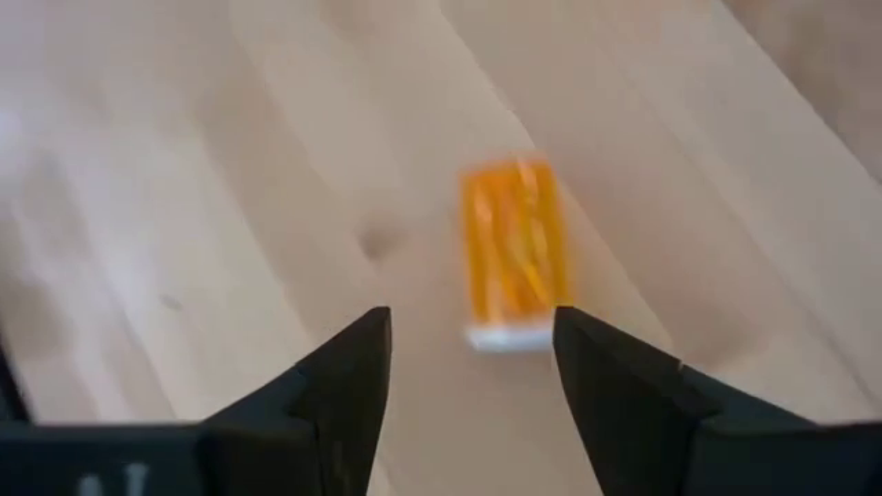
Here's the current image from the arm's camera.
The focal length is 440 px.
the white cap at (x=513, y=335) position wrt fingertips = right 1.6cm / down 3.0cm / forward 4.4cm
